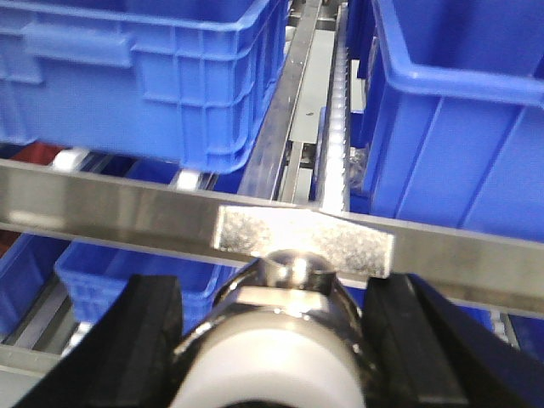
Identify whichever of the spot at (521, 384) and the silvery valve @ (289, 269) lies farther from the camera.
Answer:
The silvery valve @ (289, 269)
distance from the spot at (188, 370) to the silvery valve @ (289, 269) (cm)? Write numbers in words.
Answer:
Three centimetres
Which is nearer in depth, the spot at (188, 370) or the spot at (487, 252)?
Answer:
The spot at (188, 370)
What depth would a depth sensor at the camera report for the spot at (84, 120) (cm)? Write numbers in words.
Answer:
Forty-six centimetres
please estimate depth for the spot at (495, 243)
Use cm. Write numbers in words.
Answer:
Forty-two centimetres
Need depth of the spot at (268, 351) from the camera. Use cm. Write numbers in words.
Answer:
Nine centimetres
